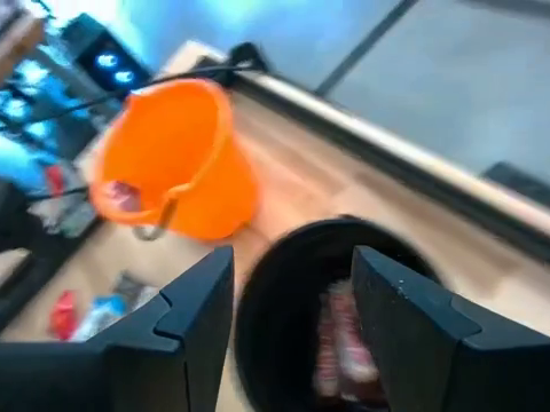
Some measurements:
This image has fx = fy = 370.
Q1. Would you say the point at 159,179 sits under 73 cm away from the camera?
A1. yes

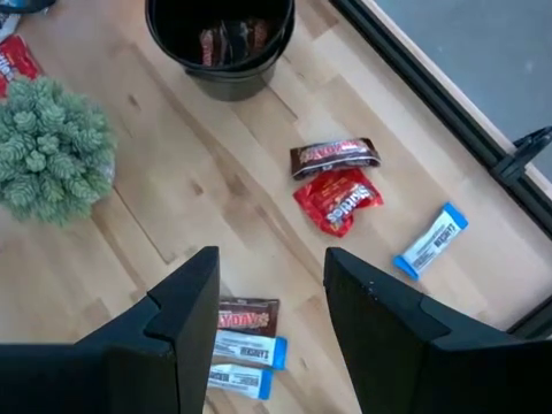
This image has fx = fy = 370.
Q2. Would you say the point at 469,110 sits under 30 cm away from the camera?
A2. no

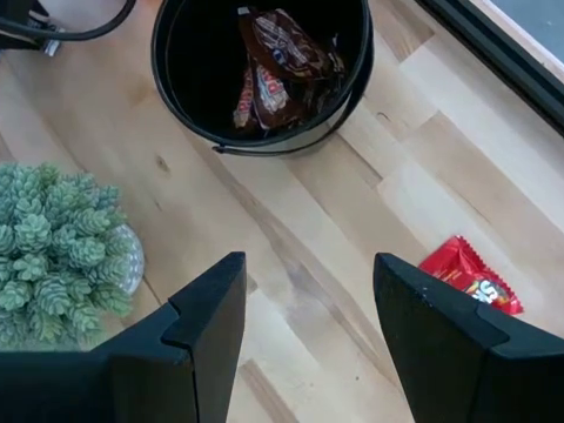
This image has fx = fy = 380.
Q3. Would you say the point at 158,95 sits under 20 cm away from the camera?
A3. no

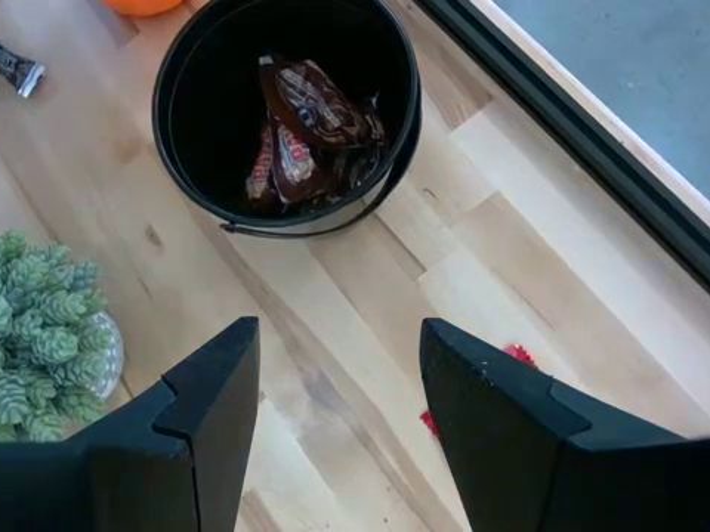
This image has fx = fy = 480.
Q4. Would you say the point at 408,53 sits under 10 cm away from the camera?
A4. no

